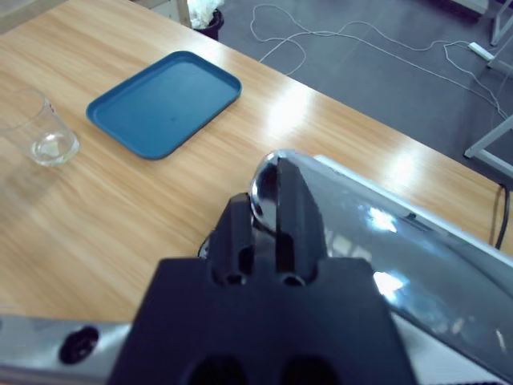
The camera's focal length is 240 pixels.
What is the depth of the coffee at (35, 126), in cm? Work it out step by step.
True span ≈ 6.7 cm
Endpoints: (12, 144), (55, 111)
Span in the image = √((55 - 12)² + (144 - 111)²) = 54 px
Distance from the camera = focal length · true span / span in the image = 240 · 6.7 / 54 = 29.8 cm
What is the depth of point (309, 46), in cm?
182.1
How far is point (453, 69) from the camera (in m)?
1.90
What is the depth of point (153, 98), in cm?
41.5
